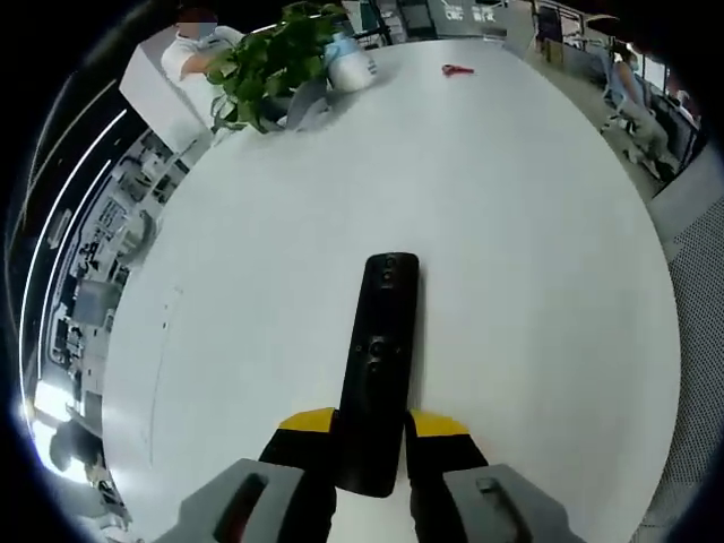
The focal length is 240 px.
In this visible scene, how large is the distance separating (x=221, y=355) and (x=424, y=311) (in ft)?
0.635

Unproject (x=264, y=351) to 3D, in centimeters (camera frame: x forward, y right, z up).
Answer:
(18.0, -9.2, -5.0)

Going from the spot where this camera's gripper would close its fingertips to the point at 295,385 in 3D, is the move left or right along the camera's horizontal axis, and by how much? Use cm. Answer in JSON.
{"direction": "left", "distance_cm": 5.5}

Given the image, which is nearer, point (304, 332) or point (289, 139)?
point (304, 332)

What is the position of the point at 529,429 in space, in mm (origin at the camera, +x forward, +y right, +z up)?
(102, 93, -82)

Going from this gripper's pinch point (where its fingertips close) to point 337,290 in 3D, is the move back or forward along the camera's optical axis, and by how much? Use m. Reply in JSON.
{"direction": "forward", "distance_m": 0.057}

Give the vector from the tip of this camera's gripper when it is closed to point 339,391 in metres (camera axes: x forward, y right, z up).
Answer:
(0.024, -0.020, -0.017)

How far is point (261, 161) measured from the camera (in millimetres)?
345

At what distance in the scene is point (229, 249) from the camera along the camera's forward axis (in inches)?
10.09

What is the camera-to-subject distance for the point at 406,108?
0.282m

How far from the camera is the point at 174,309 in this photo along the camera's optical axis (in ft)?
0.843

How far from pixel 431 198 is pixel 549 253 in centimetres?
10.8

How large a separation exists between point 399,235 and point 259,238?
161 millimetres

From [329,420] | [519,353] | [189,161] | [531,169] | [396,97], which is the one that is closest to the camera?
[329,420]

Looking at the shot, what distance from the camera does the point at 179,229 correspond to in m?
0.374

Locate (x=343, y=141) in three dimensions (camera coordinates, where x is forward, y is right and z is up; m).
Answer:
(0.279, -0.042, 0.205)

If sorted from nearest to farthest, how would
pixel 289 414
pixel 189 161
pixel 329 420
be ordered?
1. pixel 329 420
2. pixel 289 414
3. pixel 189 161

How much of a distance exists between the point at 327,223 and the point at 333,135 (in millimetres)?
192

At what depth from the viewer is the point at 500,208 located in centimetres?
16.8

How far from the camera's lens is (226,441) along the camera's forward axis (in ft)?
0.507

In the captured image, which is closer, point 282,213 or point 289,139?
point 282,213

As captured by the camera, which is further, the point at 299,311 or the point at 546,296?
the point at 299,311

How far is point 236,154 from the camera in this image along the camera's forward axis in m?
0.430

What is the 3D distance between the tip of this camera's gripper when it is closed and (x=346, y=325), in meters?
0.053

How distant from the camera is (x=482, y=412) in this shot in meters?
0.117

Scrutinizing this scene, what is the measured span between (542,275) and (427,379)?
0.352 ft

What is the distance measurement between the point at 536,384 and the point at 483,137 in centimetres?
25.3
